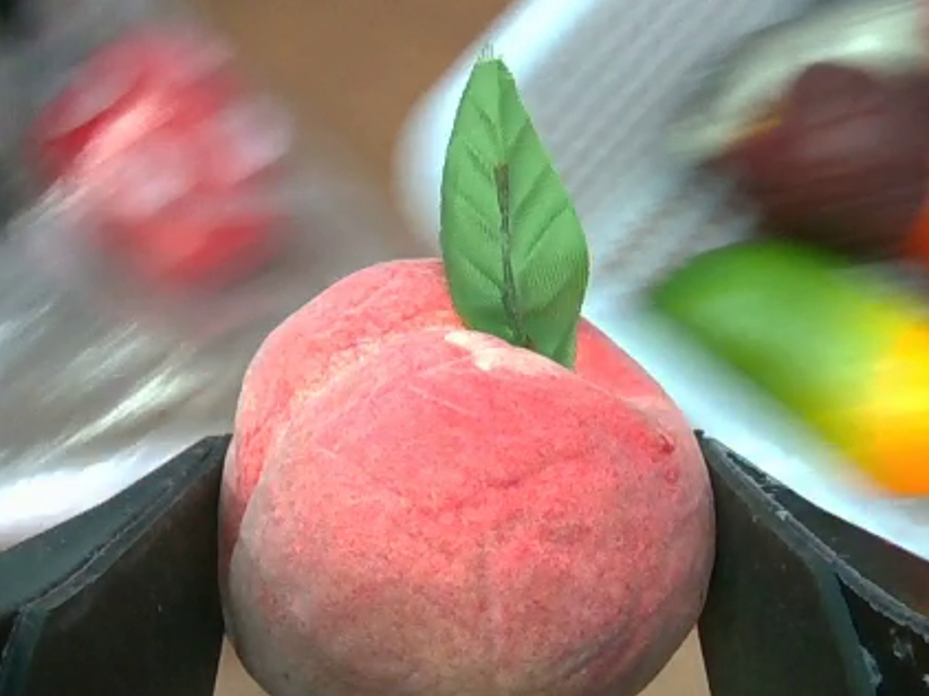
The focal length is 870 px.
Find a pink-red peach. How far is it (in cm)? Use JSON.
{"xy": [476, 582], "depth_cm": 10.0}
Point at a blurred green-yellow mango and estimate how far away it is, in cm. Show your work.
Pixel: (839, 364)
Endpoints: (798, 420), (899, 289)
Span in pixels = sqrt((899 - 798)**2 + (420 - 289)**2) = 165 px
Physical span ~ 5.3 cm
Depth = focal length * physical span / span in pixels = 870 * 5.3 / 165 = 27.9 cm
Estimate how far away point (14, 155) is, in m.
0.32
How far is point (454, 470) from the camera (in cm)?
10.4
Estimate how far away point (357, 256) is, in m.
0.35
